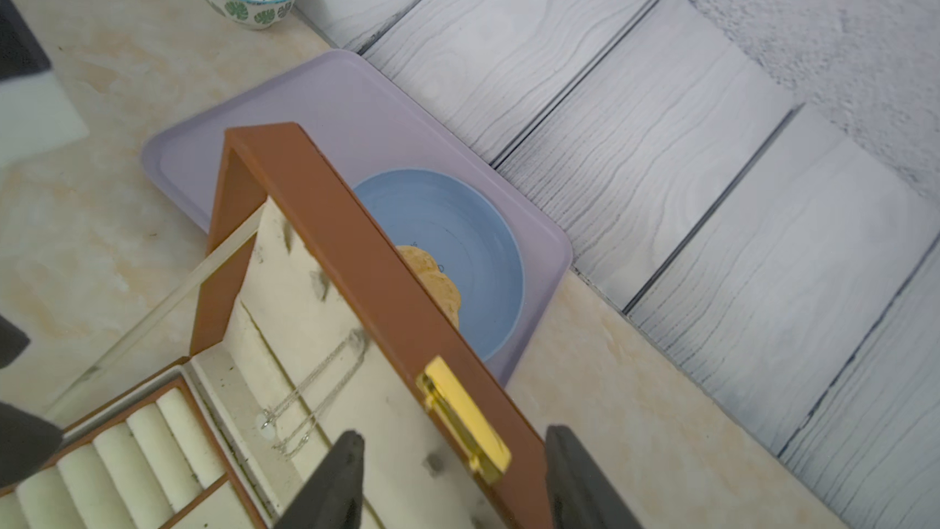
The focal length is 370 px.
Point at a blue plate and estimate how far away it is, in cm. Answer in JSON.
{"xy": [431, 213], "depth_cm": 38.8}
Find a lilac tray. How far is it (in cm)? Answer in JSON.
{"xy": [372, 130], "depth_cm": 42.3}
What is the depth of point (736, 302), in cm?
36.9
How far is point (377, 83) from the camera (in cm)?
46.0
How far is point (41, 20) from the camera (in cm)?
34.9
